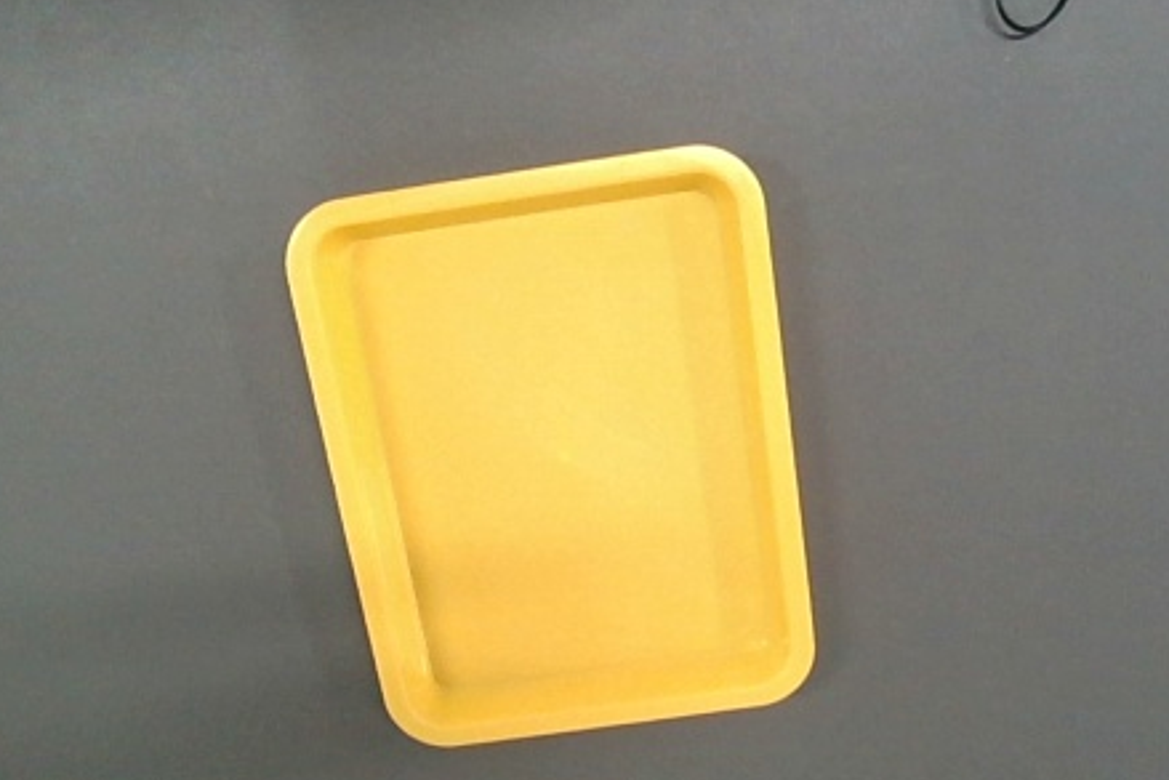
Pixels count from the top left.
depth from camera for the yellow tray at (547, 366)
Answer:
607 mm
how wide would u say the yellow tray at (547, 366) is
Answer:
265 mm
